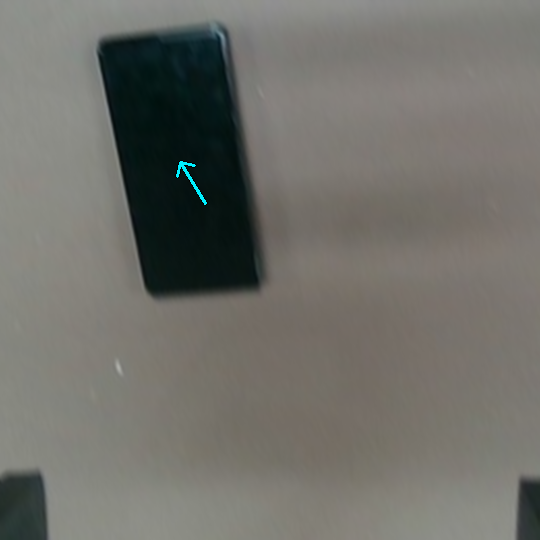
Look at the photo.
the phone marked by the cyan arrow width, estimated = 7.4 cm
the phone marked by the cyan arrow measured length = 15.6 cm
